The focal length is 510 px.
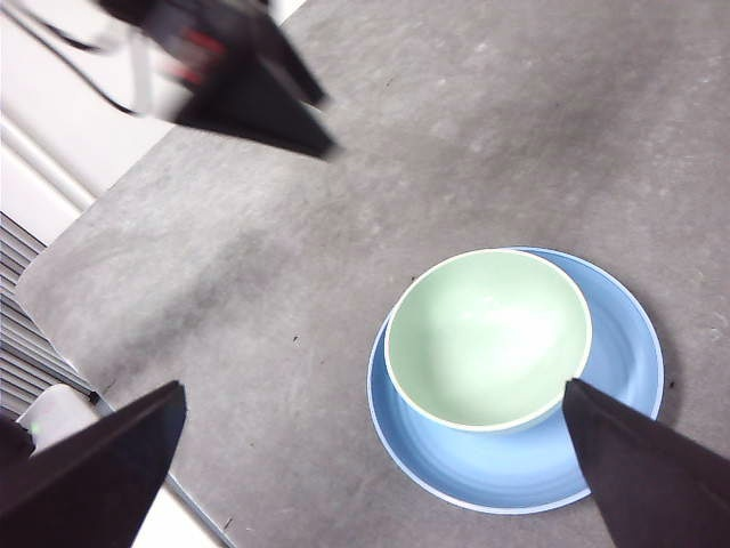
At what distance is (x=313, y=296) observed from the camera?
49.4 cm

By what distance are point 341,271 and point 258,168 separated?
23.9 centimetres

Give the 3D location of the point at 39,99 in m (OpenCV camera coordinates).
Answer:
(-0.800, -0.413, 1.233)

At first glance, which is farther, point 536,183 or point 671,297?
point 536,183

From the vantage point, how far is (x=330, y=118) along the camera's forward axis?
0.667 meters

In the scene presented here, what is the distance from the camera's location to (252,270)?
549 millimetres

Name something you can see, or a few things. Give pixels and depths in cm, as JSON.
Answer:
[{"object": "plate", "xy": [621, 343], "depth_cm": 35.2}, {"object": "bowl", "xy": [488, 338], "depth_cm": 39.2}]

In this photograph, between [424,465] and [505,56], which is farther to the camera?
[505,56]

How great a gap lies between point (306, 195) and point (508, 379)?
12.87 inches

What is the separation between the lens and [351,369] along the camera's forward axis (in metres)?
0.430

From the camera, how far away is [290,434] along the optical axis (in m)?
0.415

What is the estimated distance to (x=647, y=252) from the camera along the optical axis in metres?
0.393

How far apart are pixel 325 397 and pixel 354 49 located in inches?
21.18

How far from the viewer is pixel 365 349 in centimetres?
43.5

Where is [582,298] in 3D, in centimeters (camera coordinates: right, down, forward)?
(13.5, 1.7, 33.4)

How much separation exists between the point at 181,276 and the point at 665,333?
1.576ft

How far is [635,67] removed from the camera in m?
0.514

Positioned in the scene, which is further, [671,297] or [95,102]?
[95,102]
